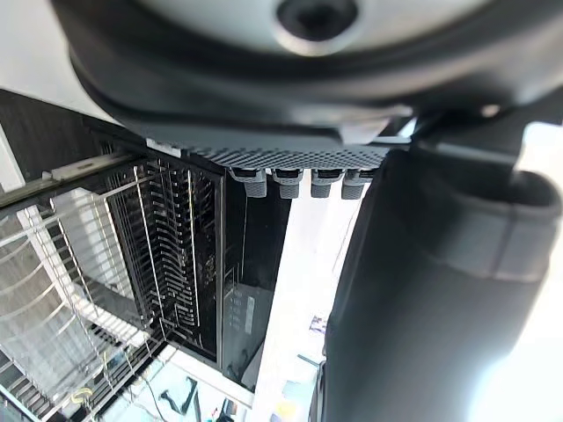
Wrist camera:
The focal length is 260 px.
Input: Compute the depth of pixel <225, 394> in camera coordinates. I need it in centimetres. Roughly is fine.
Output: 72 centimetres
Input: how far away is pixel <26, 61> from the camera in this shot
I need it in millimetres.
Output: 356 millimetres
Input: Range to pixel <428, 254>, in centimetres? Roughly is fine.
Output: 5 centimetres
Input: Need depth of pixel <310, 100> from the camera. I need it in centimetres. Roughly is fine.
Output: 5 centimetres
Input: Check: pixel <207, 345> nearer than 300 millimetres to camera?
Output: no
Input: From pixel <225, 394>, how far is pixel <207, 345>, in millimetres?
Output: 173 millimetres
